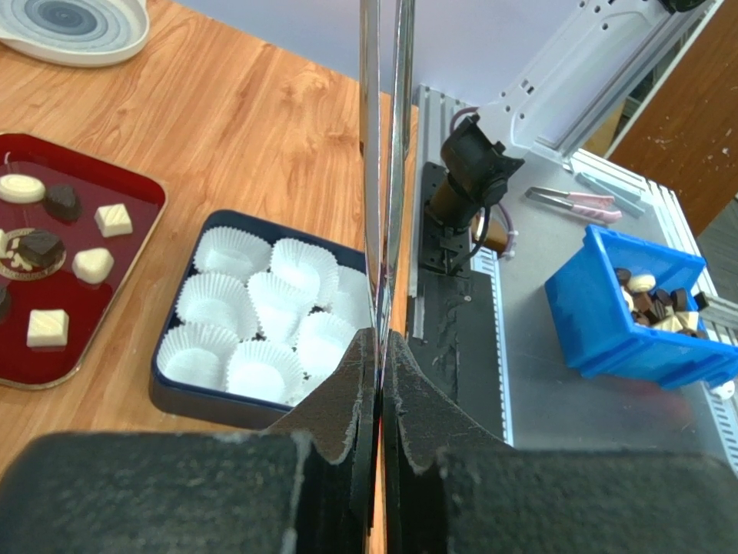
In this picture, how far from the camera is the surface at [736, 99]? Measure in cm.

Approx. 206.2 cm.

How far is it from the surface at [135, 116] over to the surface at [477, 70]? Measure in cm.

Approx. 54.7 cm.

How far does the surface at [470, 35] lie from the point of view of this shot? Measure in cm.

Approx. 79.4 cm.

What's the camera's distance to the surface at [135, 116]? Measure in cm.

Approx. 58.0 cm.

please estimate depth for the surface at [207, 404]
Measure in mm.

Approx. 391 mm.

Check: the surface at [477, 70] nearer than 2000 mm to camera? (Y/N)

Y.

